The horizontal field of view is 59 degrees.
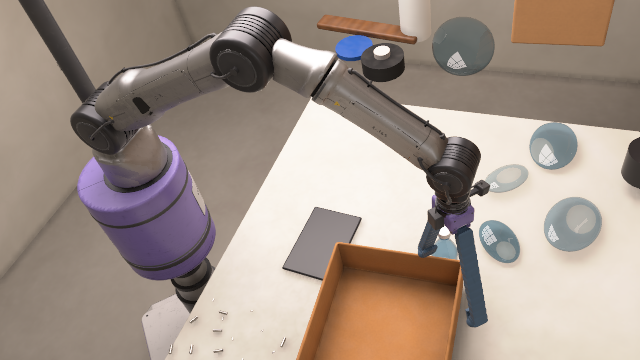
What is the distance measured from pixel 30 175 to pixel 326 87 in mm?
2361

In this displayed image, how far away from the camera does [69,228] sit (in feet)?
9.56

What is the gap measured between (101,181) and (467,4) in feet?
7.03

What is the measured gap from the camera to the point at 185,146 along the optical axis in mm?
3190

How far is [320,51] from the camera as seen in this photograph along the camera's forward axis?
0.99 m

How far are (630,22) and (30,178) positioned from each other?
3.03 metres

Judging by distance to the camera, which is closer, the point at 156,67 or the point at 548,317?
the point at 156,67

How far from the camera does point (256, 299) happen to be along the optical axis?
62.58 inches

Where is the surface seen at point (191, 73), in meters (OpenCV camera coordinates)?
(-0.251, -0.208, 1.103)

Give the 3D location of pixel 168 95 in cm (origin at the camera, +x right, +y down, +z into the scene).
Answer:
(-31.9, -17.8, 118.9)

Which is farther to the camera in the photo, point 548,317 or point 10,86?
point 10,86

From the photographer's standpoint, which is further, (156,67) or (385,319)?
(385,319)

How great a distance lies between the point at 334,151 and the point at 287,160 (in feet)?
0.54

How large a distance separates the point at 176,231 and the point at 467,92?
79.66 inches

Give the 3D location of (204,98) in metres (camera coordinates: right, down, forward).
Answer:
(-0.708, -0.499, 3.459)

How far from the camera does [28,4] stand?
4.458 feet

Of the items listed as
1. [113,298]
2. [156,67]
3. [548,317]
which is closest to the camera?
[156,67]

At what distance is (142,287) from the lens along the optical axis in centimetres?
258.3

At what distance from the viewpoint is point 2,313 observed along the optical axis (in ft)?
8.60

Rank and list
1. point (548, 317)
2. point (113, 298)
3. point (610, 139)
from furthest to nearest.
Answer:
point (113, 298)
point (610, 139)
point (548, 317)

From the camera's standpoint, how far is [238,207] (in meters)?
2.81

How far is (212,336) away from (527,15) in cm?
143.7

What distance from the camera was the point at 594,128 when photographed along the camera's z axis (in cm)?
179.9
